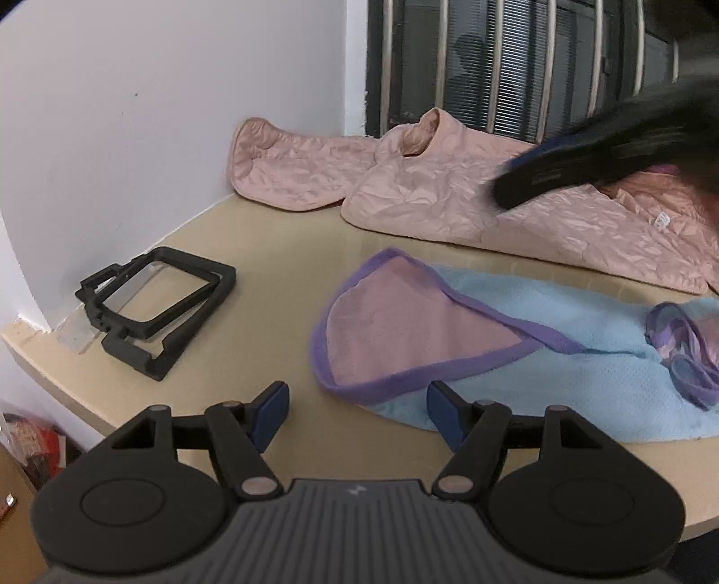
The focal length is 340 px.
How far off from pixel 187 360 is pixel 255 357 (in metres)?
0.046

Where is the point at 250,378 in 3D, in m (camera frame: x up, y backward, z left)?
(-0.043, -0.187, 0.063)

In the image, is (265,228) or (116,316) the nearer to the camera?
(116,316)

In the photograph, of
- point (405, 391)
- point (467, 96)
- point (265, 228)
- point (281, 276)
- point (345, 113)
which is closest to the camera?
point (405, 391)

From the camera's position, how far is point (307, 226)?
353 millimetres

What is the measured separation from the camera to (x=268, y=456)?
0.484ft

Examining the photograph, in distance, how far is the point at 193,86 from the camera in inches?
12.13

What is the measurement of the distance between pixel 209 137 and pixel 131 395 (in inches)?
13.72

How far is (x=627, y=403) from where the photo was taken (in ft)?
0.506

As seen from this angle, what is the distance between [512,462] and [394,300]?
14.3cm

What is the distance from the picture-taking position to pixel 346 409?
17.2 centimetres

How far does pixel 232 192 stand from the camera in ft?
1.477

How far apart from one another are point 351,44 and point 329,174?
592 millimetres

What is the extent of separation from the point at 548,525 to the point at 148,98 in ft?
1.362

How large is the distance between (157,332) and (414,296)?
191 mm

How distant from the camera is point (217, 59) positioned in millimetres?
327

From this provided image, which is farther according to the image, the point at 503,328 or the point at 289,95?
the point at 289,95

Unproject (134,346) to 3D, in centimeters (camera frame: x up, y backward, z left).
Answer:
(-2.6, -18.0, 14.3)

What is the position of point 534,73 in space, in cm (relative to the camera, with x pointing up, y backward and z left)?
(58.7, -61.6, -44.8)

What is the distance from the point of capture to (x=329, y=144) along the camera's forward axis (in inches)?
24.17

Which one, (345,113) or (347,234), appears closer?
(347,234)

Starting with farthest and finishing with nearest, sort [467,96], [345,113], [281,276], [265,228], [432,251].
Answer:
[345,113]
[467,96]
[265,228]
[432,251]
[281,276]

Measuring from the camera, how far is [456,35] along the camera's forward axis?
2.016 feet
